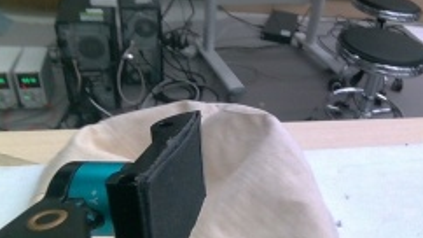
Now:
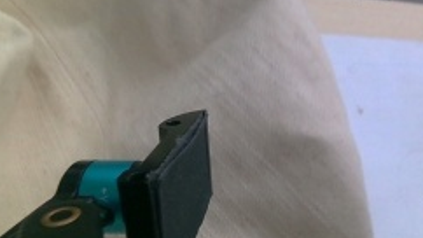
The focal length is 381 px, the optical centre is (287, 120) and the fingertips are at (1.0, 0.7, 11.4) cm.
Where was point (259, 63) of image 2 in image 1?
[268, 168]
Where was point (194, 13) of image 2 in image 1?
[233, 146]
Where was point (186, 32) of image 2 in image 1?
[229, 157]
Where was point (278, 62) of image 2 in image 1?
[278, 166]
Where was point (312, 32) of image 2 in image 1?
[295, 148]
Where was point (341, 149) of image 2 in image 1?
[314, 206]
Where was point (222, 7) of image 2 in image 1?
[247, 142]
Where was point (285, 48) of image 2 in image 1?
[281, 158]
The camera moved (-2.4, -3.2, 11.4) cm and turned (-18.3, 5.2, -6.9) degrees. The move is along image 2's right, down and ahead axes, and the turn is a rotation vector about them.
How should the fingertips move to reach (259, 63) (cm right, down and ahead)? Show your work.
Match in image 1: (268, 168)
Lens distortion: small
With the camera's turn undone = (268, 168) rotated by (18.3, -5.2, 6.9) degrees = (234, 40)
Parallax in x = 234 − 259 = -25 px
Pixels from centre = 234 − 287 = -53 px
Depth = (focal length × move right − pixels from centre × move ahead) ÷ parallax = (381 × (-2.4) − (-53) × 11.4) ÷ (-25) = (-914.4 − (-604.2)) ÷ (-25) = -310.2 ÷ (-25) = 12.4 cm
Right of the camera = (x − centre x) × depth ÷ focal length = (259 − 287) × 12.4 ÷ 381 = -0.9 cm
Down from the camera = (y − centre y) × depth ÷ focal length = (63 − 120) × 12.4 ÷ 381 = -1.9 cm
From the fingertips = (right, down, depth) − fingertips = (-0.9, -1.9, 12.4) − (1.0, 0.7, 11.4) = (-1.9, -2.6, 1.0) cm
Between the fingers? no
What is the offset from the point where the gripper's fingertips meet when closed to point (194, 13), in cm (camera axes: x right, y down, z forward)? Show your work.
Match in image 1: (233, 146)
Lens distortion: small
With the camera's turn undone = (233, 146) rotated by (18.3, -5.2, 6.9) degrees = (199, 12)
Parallax in x = 199 − 194 = 5 px, too small to triangulate
Estimated depth ≈ 15.0 cm
Right of the camera = (x − centre x) × depth ÷ focal length = (194 − 287) × 15.0 ÷ 381 = -3.7 cm
Down from the camera = (y − centre y) × depth ÷ focal length = (13 − 120) × 15.0 ÷ 381 = -4.2 cm
From the fingertips = (right, down, depth) − fingertips = (-3.7, -4.2, 15.0) − (1.0, 0.7, 11.4) = (-4.7, -4.9, 3.6) cm
Between the fingers? no
